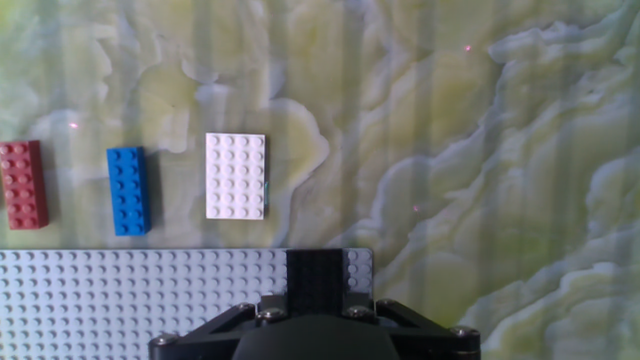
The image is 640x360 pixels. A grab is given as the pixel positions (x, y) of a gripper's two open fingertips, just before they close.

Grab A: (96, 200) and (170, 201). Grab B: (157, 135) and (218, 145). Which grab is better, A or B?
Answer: A

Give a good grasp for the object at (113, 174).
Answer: [[97, 191], [168, 187]]

